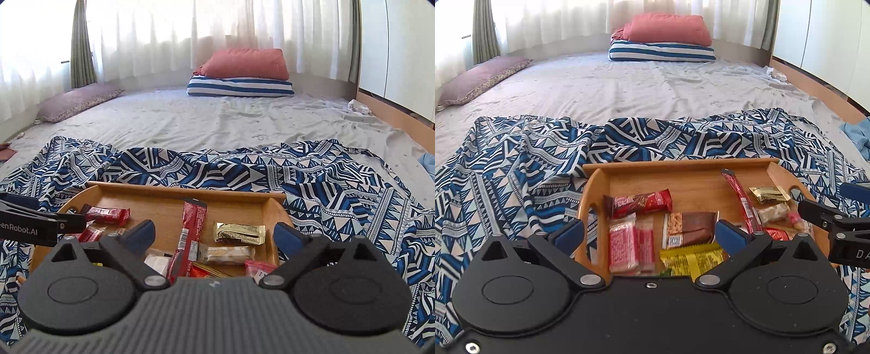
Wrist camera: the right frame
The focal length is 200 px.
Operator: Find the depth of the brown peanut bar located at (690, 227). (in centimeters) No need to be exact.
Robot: 24 centimeters
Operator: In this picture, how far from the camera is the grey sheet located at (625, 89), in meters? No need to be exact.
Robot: 0.64 meters
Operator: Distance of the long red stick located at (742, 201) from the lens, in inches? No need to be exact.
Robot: 10 inches
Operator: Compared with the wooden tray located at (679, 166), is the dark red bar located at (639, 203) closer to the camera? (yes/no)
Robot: Yes
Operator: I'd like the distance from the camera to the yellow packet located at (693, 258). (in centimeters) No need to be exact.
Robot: 20 centimeters
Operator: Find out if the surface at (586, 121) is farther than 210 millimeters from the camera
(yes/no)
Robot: Yes
